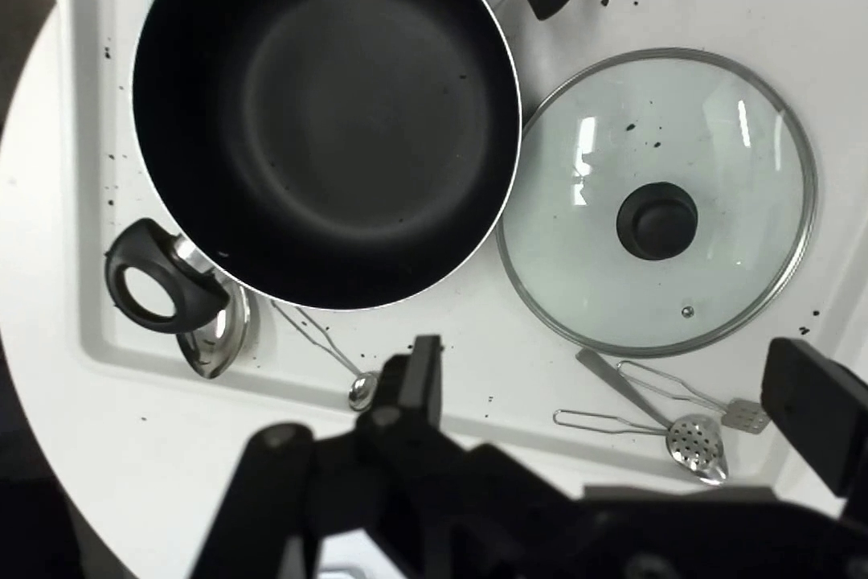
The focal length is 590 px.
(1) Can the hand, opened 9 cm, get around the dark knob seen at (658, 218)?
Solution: yes
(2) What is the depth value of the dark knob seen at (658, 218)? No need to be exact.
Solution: 44 cm
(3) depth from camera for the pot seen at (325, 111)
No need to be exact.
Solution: 48 cm
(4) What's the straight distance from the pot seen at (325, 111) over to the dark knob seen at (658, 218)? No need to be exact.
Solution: 28 cm
